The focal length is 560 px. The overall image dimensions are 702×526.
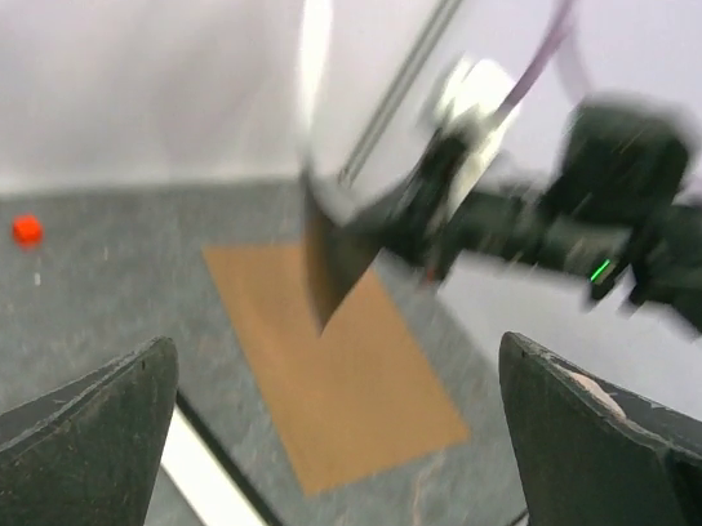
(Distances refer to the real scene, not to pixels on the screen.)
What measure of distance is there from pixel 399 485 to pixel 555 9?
0.736 meters

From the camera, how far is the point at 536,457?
0.392ft

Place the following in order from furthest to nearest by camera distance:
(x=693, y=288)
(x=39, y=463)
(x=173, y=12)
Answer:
(x=173, y=12), (x=693, y=288), (x=39, y=463)

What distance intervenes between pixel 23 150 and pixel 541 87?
76.7 centimetres

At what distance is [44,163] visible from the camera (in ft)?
2.551

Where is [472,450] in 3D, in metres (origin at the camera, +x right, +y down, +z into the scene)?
(0.181, 0.280, 0.823)

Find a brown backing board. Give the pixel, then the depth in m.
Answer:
[329,368], 0.803 m

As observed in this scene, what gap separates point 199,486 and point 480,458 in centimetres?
42.3

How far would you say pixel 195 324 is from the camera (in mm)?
747

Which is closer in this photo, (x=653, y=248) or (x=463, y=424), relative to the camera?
(x=653, y=248)

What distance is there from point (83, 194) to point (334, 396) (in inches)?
18.45

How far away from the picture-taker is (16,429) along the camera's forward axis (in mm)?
85

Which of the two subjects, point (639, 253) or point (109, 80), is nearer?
point (639, 253)

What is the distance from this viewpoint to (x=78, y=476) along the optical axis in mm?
91

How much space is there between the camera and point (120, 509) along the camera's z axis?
0.357 ft

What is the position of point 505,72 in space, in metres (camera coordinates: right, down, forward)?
(0.254, -0.314, 0.933)

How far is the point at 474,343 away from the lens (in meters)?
0.996

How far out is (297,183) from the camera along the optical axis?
3.545 feet
